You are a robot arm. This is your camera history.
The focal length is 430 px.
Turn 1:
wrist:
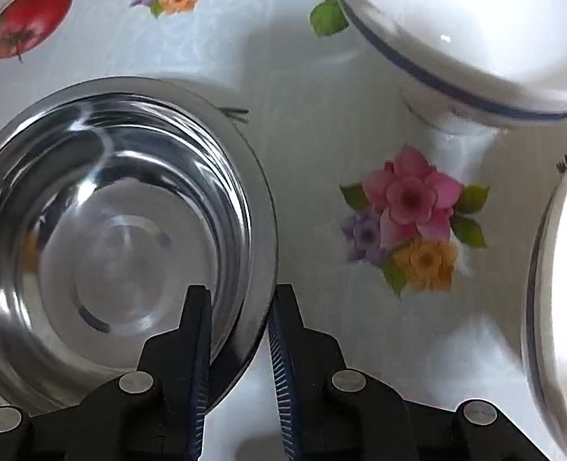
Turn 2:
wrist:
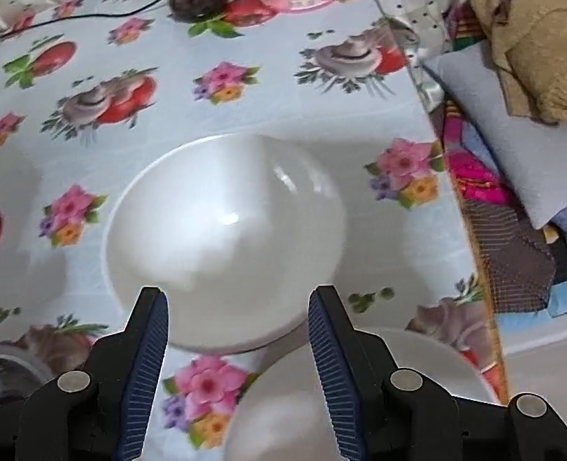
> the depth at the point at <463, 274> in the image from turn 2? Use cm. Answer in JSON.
{"answer_cm": 22.6}
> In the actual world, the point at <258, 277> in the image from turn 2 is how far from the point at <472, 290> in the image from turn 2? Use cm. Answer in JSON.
{"answer_cm": 11.7}
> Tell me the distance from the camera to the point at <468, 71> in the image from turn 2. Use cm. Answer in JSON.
{"answer_cm": 51.1}
